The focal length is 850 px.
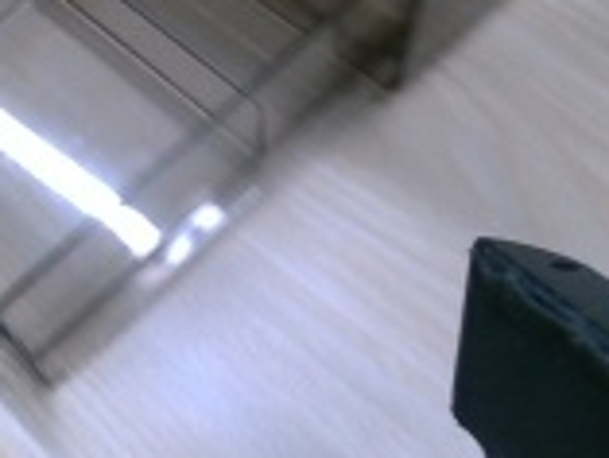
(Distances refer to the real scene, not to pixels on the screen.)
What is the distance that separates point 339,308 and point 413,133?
4.4cm

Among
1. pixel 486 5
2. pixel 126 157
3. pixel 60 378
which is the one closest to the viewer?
pixel 60 378

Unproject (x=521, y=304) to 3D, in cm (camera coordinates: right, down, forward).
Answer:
(2.2, 0.8, 9.4)

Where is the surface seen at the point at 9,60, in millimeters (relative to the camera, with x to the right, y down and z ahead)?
(-69, -40, 191)

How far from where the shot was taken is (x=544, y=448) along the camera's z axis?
0.091 m

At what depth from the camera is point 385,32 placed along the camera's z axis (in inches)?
7.40

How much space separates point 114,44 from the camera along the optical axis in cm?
19.4

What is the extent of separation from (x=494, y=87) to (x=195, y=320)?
84 millimetres

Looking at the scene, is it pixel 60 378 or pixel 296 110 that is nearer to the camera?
pixel 60 378

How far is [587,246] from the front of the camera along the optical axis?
0.179 meters

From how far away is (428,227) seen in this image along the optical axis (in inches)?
7.04

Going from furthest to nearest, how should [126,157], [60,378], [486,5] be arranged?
[486,5] > [126,157] > [60,378]

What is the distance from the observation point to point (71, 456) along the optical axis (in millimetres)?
151

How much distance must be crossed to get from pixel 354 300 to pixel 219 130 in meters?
0.042

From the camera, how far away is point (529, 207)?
18.2cm

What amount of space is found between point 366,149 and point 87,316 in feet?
0.226

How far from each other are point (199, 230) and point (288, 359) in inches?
1.28

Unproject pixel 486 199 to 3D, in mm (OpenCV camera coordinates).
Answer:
(35, -6, 183)

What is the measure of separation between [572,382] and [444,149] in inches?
4.18

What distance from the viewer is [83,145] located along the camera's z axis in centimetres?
18.2

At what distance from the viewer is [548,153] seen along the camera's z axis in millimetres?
189

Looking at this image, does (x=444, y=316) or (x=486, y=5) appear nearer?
(x=444, y=316)

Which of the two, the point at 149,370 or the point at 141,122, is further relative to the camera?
the point at 141,122
